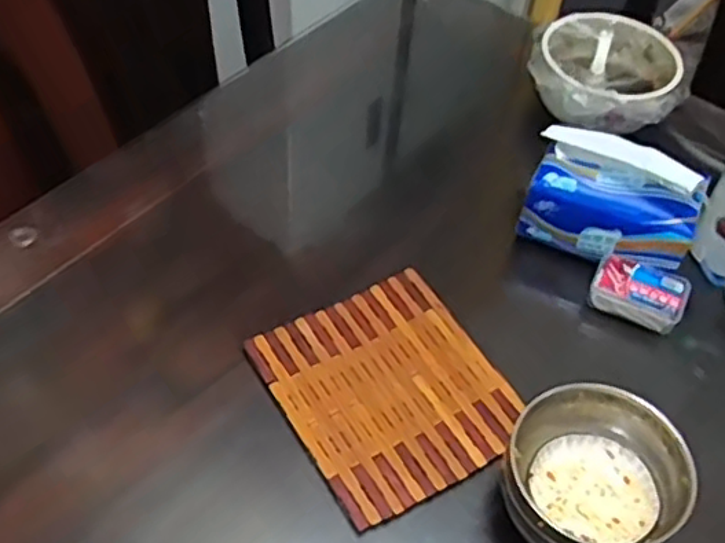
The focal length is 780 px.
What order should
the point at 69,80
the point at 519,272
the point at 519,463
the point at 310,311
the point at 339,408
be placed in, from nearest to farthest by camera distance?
the point at 519,463 → the point at 339,408 → the point at 310,311 → the point at 519,272 → the point at 69,80

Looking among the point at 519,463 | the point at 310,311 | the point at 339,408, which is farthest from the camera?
the point at 310,311

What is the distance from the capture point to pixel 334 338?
68.8 centimetres

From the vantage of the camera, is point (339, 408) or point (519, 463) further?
point (339, 408)

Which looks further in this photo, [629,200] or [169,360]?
[629,200]

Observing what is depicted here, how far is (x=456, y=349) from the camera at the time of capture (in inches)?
27.19

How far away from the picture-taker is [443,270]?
1276 mm

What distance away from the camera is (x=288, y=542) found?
0.567 metres

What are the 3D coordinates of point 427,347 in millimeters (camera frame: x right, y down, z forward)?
(58, 69, 693)

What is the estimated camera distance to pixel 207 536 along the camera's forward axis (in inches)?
22.33

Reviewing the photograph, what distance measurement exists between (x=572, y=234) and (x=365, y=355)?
9.51 inches

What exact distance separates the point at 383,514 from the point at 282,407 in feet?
0.413

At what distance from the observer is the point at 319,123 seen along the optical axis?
182.5cm

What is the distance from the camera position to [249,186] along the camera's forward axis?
6.444 feet

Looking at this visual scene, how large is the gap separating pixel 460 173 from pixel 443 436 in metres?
0.656

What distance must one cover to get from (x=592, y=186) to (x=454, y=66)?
54.6 centimetres

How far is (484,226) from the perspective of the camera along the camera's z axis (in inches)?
46.15

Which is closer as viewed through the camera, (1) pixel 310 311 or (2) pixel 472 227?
(1) pixel 310 311

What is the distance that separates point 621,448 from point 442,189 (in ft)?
2.405

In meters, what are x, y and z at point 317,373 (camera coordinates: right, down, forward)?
(-0.039, 0.088, 0.663)

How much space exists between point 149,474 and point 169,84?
64.3 centimetres

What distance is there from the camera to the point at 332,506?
58.6cm

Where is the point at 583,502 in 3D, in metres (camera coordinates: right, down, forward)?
(0.165, 0.172, 0.559)
